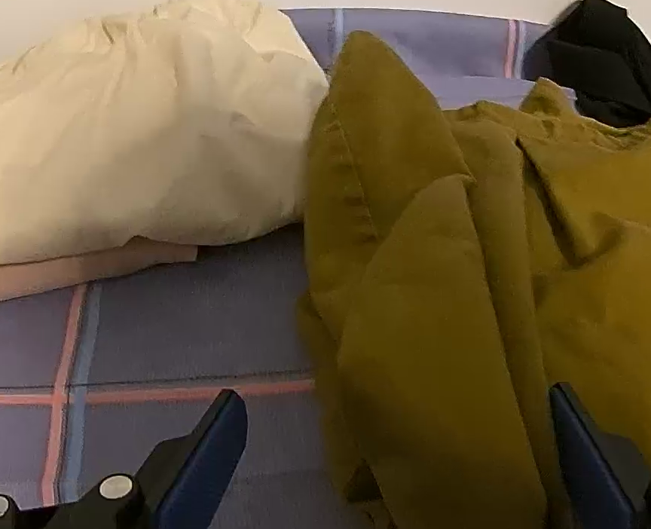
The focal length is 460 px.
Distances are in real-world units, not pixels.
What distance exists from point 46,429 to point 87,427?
0.071ft

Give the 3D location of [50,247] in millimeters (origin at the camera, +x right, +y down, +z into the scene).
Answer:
(-122, -8, 180)

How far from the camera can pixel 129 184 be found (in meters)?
0.190

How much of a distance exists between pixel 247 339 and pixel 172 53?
0.170 metres

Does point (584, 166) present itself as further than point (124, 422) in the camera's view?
Yes

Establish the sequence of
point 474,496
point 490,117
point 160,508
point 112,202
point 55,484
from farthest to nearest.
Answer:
point 490,117 → point 112,202 → point 55,484 → point 474,496 → point 160,508

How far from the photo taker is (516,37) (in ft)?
1.257

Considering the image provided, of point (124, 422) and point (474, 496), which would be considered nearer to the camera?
point (474, 496)

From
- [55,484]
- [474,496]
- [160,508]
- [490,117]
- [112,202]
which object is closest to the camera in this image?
[160,508]

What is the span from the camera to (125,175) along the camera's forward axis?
0.626ft

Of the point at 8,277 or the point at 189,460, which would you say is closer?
the point at 189,460

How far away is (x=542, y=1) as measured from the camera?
37.0 centimetres

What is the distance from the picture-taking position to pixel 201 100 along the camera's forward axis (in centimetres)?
21.9

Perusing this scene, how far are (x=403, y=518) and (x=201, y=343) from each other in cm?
11.7

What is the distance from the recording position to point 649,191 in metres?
0.193

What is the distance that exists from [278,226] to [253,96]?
8.1 centimetres

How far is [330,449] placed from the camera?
0.499ft

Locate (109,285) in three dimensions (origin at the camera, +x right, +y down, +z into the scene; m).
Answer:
(-0.108, 0.010, 0.214)

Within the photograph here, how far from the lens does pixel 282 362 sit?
185 mm

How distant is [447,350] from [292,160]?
13.5 cm

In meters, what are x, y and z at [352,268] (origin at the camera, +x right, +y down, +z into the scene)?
(0.010, 0.002, 0.167)

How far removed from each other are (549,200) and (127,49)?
256mm

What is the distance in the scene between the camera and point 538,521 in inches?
3.54
